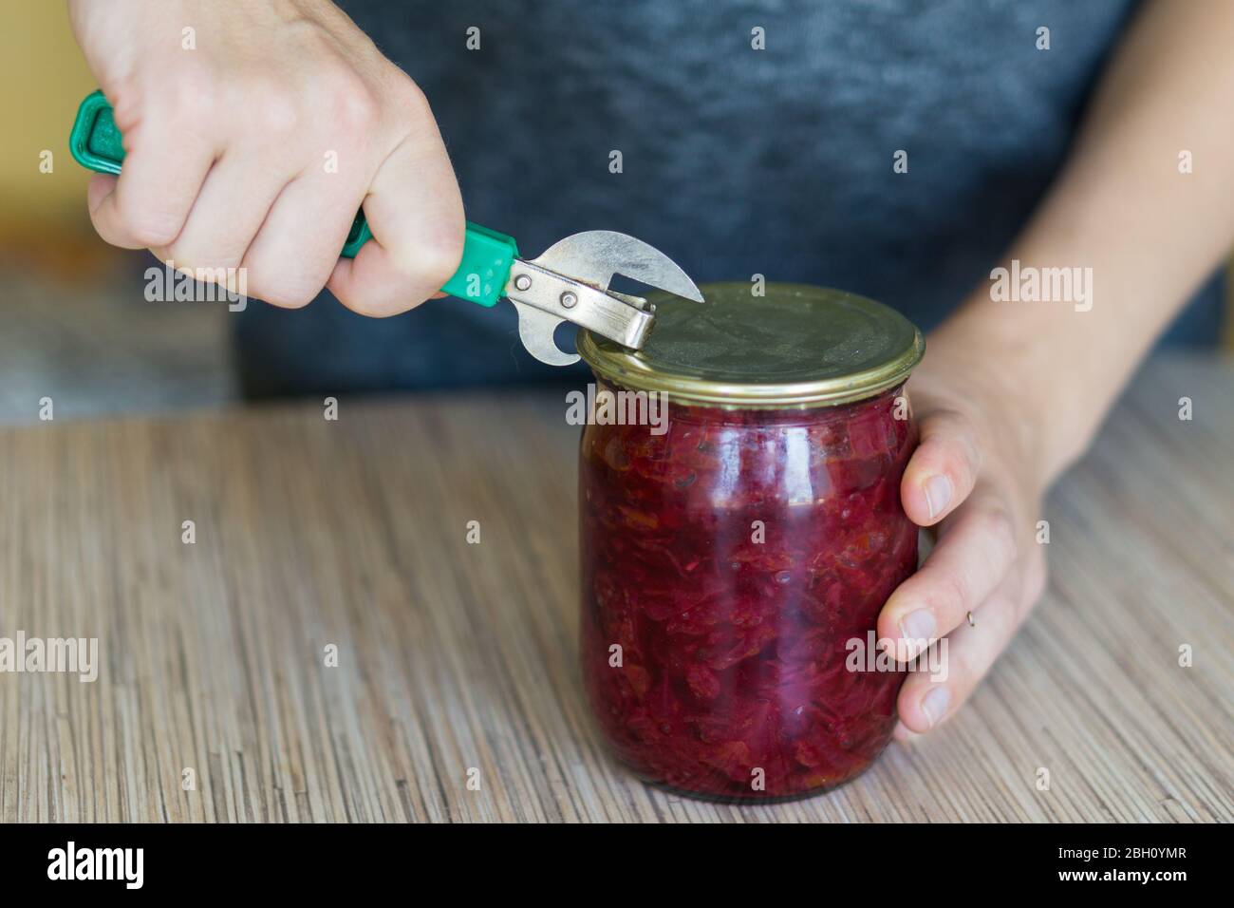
Input: size check: the glass jar near (745,540) or the can opener near (494,264), which wins?
Output: The can opener
Input: How much is the width of the glass jar near (745,540)?
Output: Around 8.5 centimetres
Input: How long is the gold metal lid near (764,348) in reality?
Output: Around 8.7 centimetres
